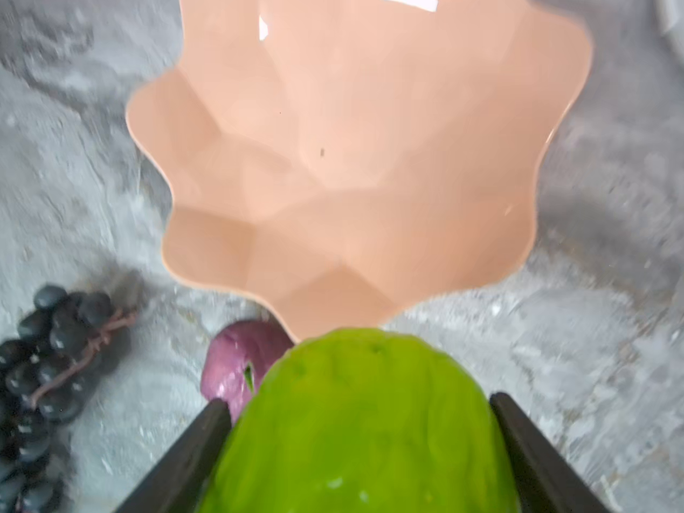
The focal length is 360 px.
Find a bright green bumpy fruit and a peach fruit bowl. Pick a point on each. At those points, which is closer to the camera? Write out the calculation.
Bright green bumpy fruit: at (364, 448), depth ≈ 6.7 cm
Peach fruit bowl: at (346, 124), depth ≈ 25.6 cm
Depths: 6.7 < 25.6
Answer: bright green bumpy fruit
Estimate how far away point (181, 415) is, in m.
0.261
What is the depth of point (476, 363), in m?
0.219
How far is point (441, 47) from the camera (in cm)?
23.2
